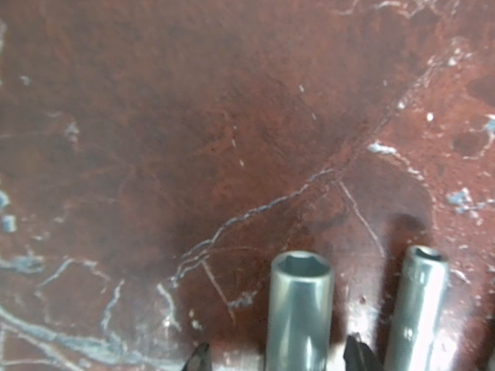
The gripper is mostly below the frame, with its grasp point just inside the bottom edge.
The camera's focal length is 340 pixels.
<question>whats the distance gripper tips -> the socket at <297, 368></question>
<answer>Roughly 1.0 centimetres</answer>
